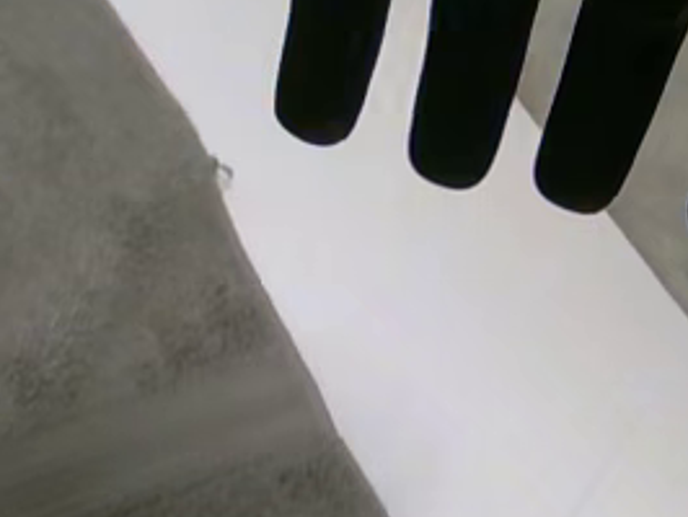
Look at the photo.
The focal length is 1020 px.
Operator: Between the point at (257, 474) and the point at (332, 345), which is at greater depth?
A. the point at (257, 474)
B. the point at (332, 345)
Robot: B.
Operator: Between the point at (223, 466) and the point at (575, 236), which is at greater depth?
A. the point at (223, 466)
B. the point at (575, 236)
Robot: B.
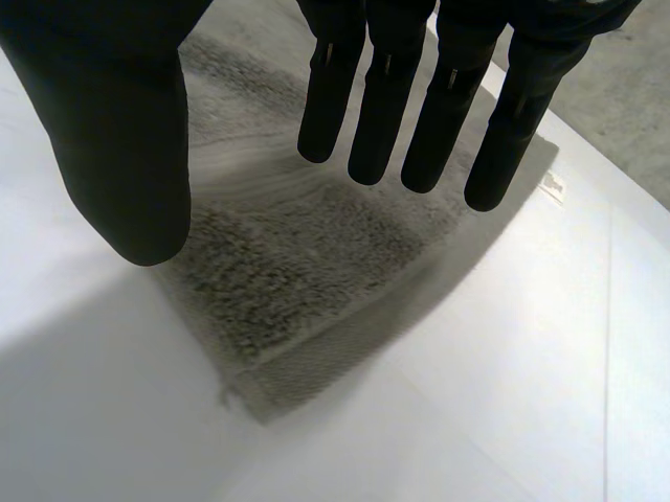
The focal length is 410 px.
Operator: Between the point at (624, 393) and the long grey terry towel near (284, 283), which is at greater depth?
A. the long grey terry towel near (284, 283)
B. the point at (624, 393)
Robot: B.
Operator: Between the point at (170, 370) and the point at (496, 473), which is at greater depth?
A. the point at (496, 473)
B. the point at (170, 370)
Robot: A.
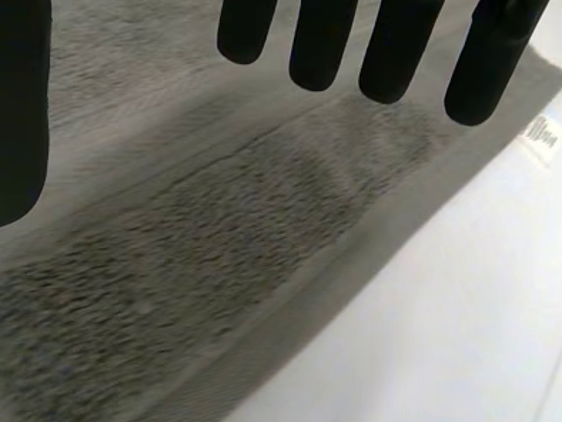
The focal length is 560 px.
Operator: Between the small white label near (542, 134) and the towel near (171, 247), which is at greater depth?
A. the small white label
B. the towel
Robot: A.
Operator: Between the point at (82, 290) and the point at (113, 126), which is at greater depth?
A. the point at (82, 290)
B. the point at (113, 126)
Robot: B.
